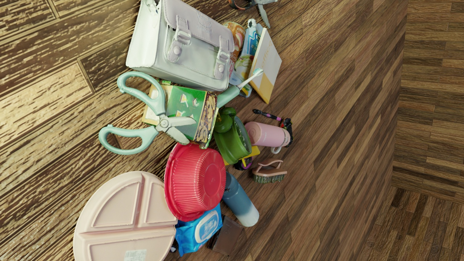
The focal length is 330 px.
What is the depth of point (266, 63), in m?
0.915
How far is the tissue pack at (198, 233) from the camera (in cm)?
82.2
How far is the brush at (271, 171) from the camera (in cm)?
104.2
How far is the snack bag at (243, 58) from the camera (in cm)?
86.4
